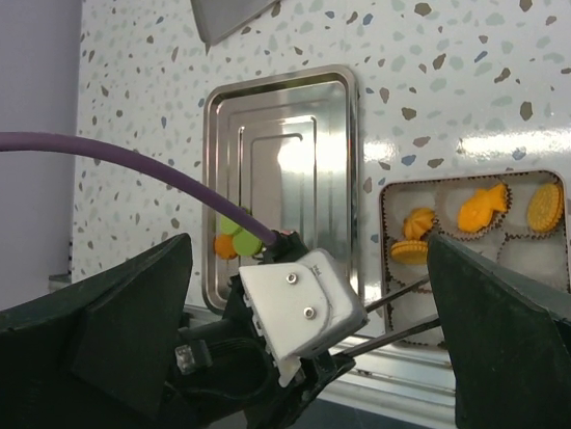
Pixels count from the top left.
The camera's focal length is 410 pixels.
Input: Is the measured width of the orange round sandwich cookie located at column 547, row 204 above 70 mm? Reply YES or NO.
Output: NO
Input: Based on the image, is the orange fish-shaped cookie located at column 476, row 214 less than 20 mm across? Reply YES or NO.
Output: NO
